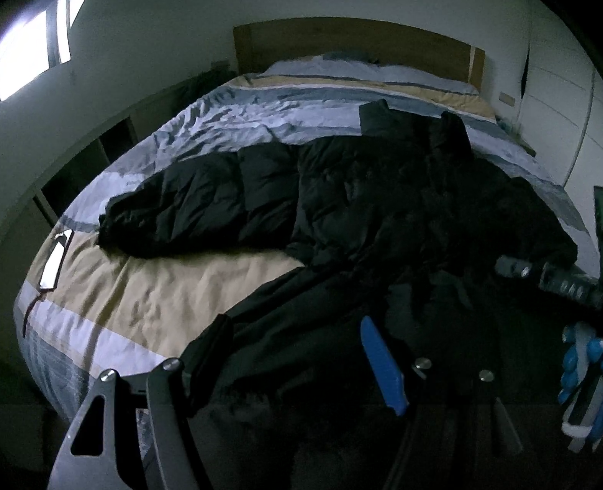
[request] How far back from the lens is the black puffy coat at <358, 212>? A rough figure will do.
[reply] 28 centimeters
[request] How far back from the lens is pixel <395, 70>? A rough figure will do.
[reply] 110 centimeters
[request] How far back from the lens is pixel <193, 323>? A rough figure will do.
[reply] 24 centimeters
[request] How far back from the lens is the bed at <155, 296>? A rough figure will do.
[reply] 27 centimeters
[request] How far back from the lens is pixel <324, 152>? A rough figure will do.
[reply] 39 centimeters
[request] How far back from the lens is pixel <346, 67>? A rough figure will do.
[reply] 117 centimeters
